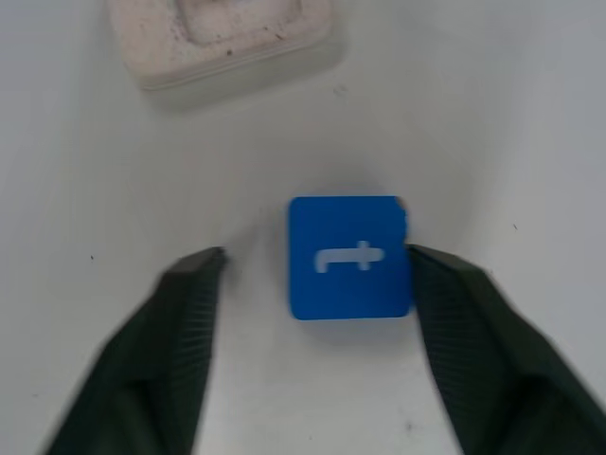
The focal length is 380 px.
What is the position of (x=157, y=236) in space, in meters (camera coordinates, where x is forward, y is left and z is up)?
(0.103, 0.039, -0.003)

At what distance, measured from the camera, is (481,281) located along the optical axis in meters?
0.073

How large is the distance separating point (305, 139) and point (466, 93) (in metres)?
0.049

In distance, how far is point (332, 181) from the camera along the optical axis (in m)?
0.106

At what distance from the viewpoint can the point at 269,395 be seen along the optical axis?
91 mm

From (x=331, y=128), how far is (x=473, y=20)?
53 millimetres

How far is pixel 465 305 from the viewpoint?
2.75 inches

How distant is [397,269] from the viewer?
3.63 inches

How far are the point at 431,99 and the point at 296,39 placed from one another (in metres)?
0.042

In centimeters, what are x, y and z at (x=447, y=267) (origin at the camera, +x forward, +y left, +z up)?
(7.9, -3.2, -0.9)

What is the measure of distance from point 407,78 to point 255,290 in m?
0.074

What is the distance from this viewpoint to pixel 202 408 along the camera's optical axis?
7.7 cm

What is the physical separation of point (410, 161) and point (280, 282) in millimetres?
50

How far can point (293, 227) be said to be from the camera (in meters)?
0.093

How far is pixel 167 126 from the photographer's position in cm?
10.3

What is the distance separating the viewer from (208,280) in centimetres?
8.9

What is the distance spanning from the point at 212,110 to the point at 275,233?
3.8cm

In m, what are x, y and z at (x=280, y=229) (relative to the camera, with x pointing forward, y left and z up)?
(0.104, 0.005, -0.001)
